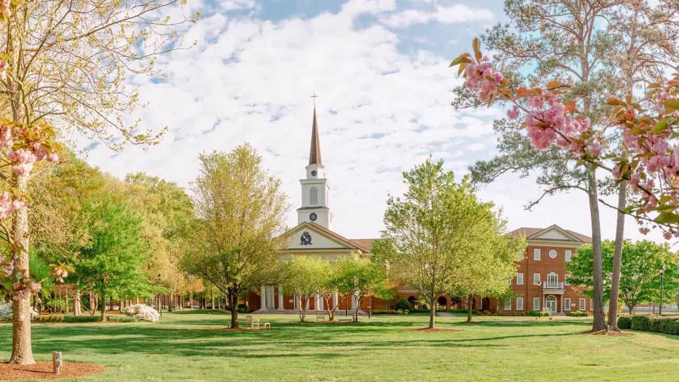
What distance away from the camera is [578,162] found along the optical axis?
4.16 m

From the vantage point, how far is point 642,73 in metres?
22.3

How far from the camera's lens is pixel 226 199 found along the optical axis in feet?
96.8

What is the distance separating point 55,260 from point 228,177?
959 cm

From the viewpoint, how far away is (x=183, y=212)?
5669 centimetres

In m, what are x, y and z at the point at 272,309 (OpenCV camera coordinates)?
(-6.55, 11.70, 57.65)

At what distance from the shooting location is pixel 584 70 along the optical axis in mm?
23087

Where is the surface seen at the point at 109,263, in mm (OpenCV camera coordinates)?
(-12705, 3973, 32899)

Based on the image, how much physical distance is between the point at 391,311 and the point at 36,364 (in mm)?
44812

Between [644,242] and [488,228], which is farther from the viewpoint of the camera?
[644,242]

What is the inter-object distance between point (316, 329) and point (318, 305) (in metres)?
25.9

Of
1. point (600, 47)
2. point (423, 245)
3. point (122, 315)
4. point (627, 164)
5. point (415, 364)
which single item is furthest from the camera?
point (122, 315)

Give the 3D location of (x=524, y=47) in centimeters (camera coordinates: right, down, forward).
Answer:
(760, -592, 2269)

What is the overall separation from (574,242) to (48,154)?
199 feet

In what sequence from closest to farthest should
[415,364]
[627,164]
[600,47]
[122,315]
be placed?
[627,164] < [415,364] < [600,47] < [122,315]

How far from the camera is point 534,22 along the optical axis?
2288cm

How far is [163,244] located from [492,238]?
76.3 feet

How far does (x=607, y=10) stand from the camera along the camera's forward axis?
71.9ft

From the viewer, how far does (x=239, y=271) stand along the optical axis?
29260 millimetres

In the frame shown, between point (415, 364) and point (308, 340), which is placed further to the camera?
point (308, 340)

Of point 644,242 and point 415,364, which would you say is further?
point 644,242

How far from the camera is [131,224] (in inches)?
1360

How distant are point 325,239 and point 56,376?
149ft
